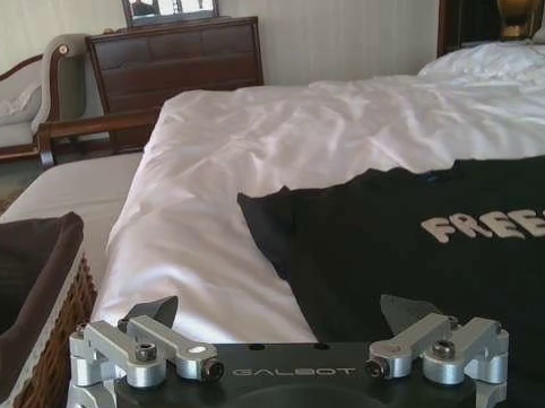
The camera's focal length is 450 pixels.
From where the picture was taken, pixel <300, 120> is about 1.109 m away.
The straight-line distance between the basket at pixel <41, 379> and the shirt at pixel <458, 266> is 0.418 m.
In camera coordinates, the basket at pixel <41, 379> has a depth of 0.394 m.
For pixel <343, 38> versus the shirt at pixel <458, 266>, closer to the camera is the shirt at pixel <458, 266>.
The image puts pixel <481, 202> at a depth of 0.588 m.
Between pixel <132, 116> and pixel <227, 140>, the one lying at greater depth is pixel <132, 116>.
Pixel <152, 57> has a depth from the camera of 2.956 m.
